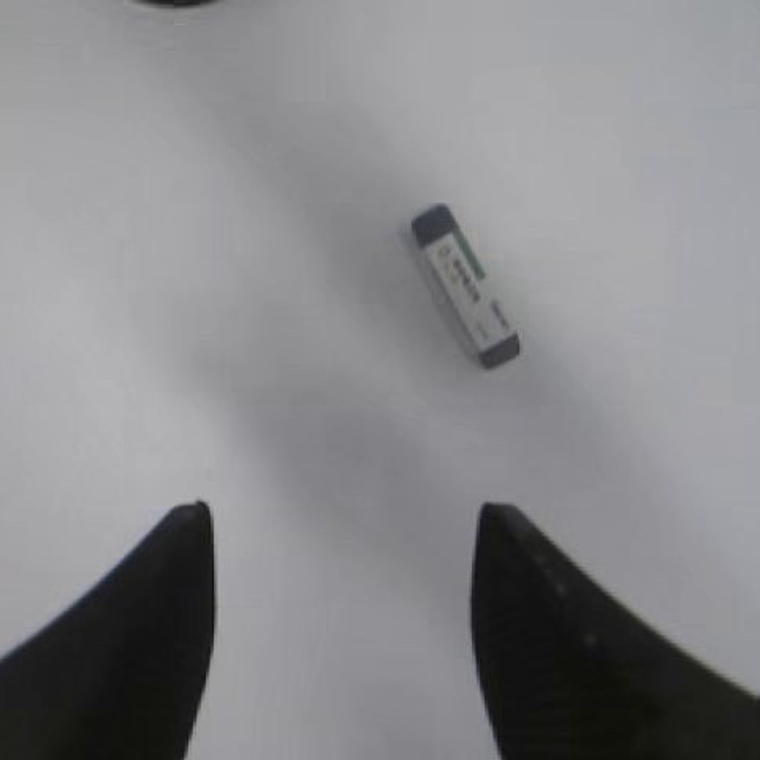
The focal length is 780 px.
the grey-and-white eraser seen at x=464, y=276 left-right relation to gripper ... Right.
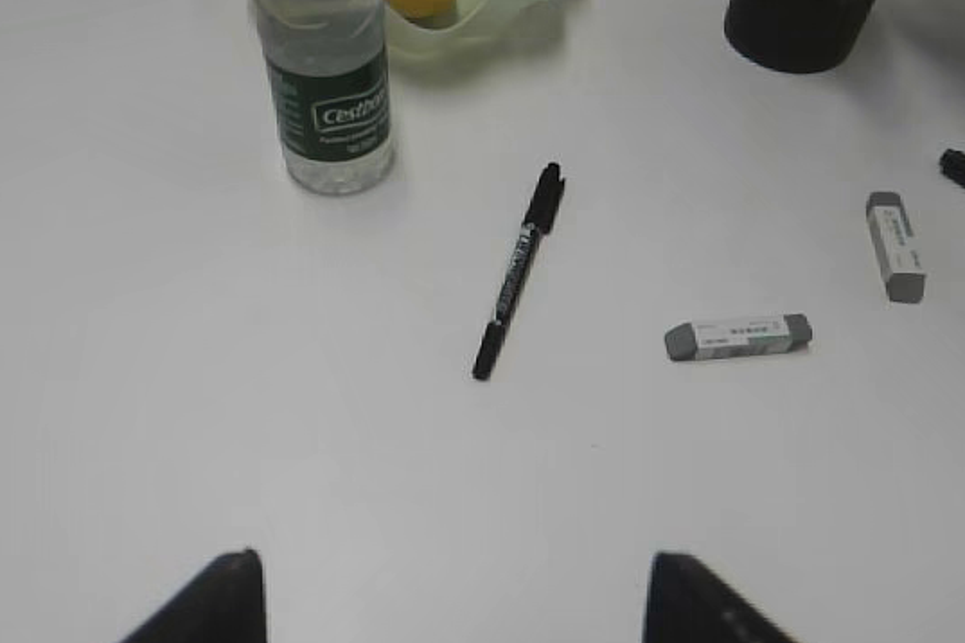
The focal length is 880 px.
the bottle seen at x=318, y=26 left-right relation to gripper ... Left.
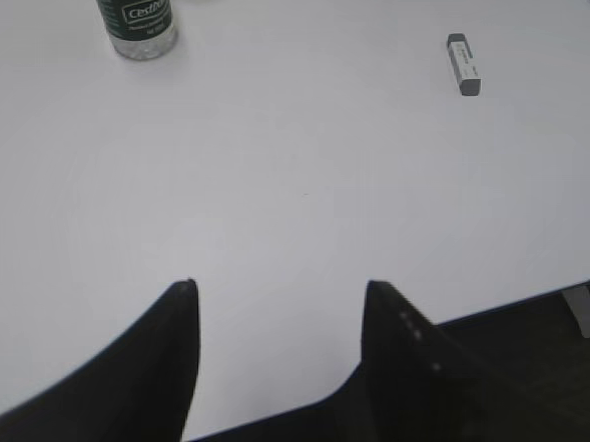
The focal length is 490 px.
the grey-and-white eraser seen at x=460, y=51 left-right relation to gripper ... Right.
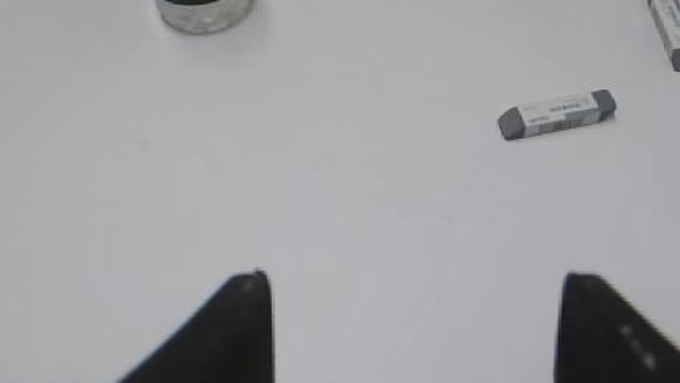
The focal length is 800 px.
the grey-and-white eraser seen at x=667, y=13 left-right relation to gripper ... Right.
